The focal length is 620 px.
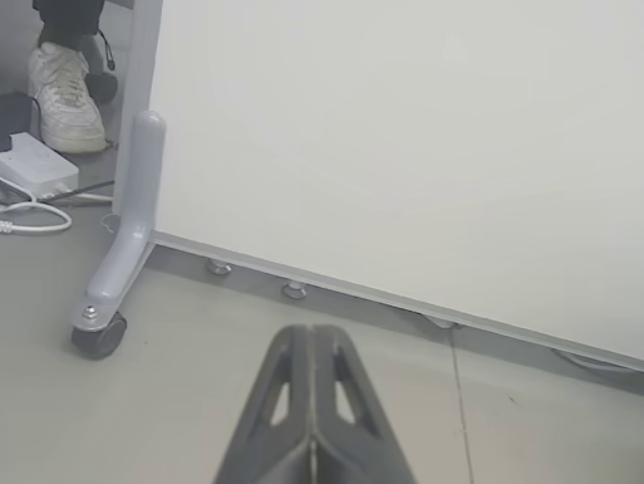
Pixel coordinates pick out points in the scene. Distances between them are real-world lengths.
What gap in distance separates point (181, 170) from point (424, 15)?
350mm

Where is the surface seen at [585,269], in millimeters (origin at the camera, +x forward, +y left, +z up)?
(850, -367, -39)

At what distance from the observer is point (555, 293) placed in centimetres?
87.4

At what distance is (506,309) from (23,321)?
66.0cm

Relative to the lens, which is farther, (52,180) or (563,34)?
(52,180)

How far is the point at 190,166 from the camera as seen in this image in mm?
799

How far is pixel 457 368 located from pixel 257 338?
12.06 inches

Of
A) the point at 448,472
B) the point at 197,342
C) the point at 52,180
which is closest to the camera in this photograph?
the point at 448,472

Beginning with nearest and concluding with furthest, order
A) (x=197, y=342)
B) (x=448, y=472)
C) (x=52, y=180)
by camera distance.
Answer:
(x=448, y=472)
(x=197, y=342)
(x=52, y=180)

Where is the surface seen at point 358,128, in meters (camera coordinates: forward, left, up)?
(0.760, -0.044, 0.135)

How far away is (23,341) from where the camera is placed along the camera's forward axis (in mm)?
734

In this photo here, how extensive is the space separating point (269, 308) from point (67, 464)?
1.234 ft

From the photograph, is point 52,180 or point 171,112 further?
point 52,180

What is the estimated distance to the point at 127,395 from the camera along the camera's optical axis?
707mm

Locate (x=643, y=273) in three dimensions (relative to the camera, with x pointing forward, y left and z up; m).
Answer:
(0.848, -0.448, -0.044)

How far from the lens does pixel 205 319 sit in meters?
0.854

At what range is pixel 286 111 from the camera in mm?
753

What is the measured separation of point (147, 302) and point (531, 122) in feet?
1.816

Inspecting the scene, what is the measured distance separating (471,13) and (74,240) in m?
0.636

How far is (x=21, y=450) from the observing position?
2.008ft

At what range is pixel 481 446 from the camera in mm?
791

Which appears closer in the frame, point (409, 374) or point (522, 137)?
point (522, 137)

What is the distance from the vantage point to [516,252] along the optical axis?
84.0 cm
